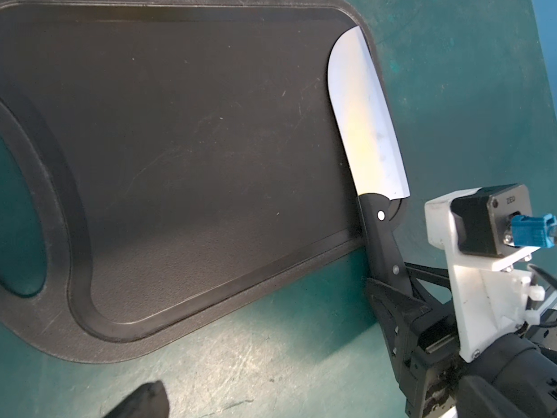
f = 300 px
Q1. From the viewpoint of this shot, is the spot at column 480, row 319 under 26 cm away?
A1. Yep.

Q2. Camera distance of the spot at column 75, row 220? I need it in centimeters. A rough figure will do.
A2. Its depth is about 19 cm.

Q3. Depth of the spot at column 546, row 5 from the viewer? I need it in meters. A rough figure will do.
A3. Roughly 0.40 m.

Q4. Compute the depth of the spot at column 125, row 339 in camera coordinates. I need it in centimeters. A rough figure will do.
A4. Close to 19 cm.

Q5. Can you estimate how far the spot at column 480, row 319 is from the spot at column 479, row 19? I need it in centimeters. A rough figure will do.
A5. Close to 36 cm.

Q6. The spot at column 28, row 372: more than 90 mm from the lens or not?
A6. Yep.

